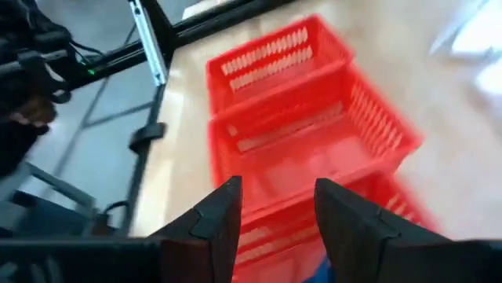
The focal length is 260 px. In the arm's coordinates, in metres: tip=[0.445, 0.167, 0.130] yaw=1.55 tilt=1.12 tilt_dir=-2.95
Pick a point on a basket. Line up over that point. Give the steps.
Basket: at (292, 52)
Going straight down, the gripper lands at: (330, 265)
Gap right in the picture ≈ 0.007 m (measured parallel to the ground, though from here the point appears left of the landing spot)
Gap up in the picture ≈ 0.249 m
Picture right, in the arm's axes = (cos(yaw), sin(yaw)) = (cos(1.55), sin(1.55)) = (0.021, 1.000)
Picture up, in the arm's axes = (-sin(yaw), cos(yaw)) = (-1.000, 0.021)
Move = gap right * picture right + gap up * picture up = 0.007 * (0.021, 1.000) + 0.249 * (-1.000, 0.021) = (-0.249, 0.012) m
Target = tip + move = (0.445, 0.167) + (-0.249, 0.012) = (0.196, 0.179) m
Length of the move = sqrt((-0.249)^2 + 0.012^2) = 0.249 m
Already lined up (within 0.02 m)? 0.249 >= 0.02, so no
